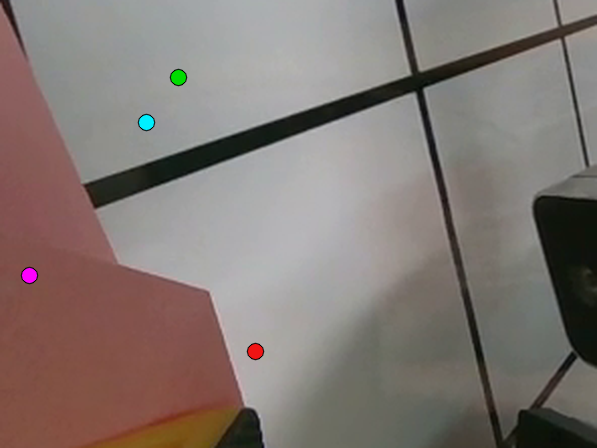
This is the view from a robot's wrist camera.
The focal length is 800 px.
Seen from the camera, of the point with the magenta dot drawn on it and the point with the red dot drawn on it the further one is the point with the red dot drawn on it.
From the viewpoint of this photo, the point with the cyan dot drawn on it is 13.0 cm away.
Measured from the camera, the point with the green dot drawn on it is 13.5 cm away.
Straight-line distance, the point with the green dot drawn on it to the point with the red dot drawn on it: 4.9 cm.
